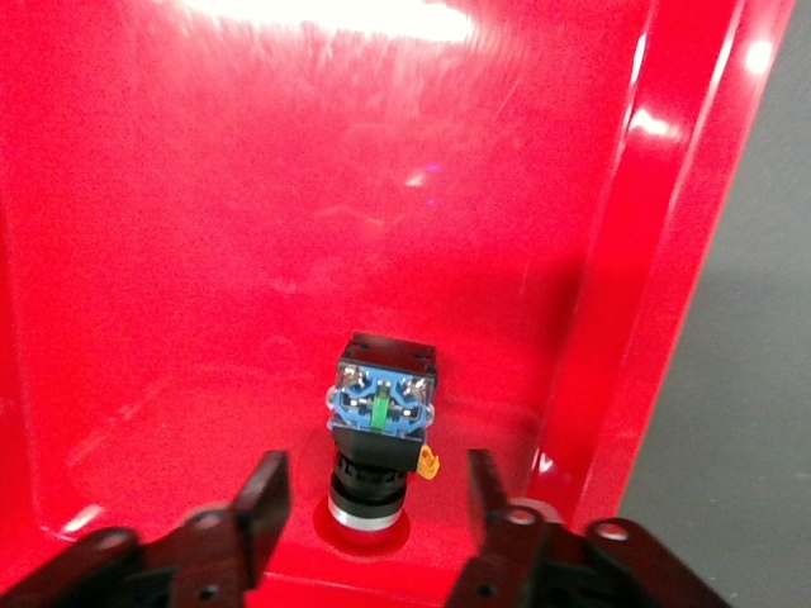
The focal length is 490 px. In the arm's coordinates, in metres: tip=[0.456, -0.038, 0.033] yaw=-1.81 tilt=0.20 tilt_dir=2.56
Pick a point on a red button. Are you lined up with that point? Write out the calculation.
Red button: at (380, 423)
Where the gripper would land: (379, 490)
Offset right in the picture ≈ 0.002 m
Offset up in the picture ≈ 0.026 m
Picture right, in the arm's axes = (cos(yaw), sin(yaw)) = (cos(-1.81), sin(-1.81)) = (-0.237, -0.972)
Picture up, in the arm's axes = (-sin(yaw), cos(yaw)) = (0.972, -0.237)
Move = offset right × picture right + offset up × picture up = 0.002 × (-0.237, -0.972) + 0.026 × (0.972, -0.237) = (0.025, -0.008) m
Target = tip + move = (0.456, -0.038) + (0.025, -0.008) = (0.481, -0.046) m
Length of the move = √(0.025² + (-0.008)²) = 0.026 m
Lined up (within 0.02 m)? 0.026 ≥ 0.02, so no
